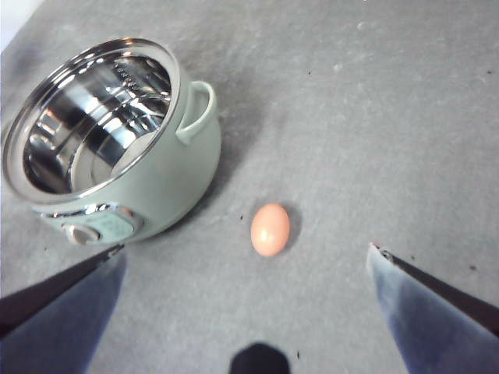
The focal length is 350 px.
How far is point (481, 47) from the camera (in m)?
0.435
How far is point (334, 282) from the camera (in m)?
0.362
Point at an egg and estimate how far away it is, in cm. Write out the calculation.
Location: (270, 221)
Edges: (270, 203), (270, 255)
Size in pixels = 255 - 203 = 52 px
Physical size ≈ 5.7 cm
Depth = focal length * physical size / size in pixels = 350 * 5.7 / 52 = 38.4 cm
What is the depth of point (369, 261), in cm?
12.0
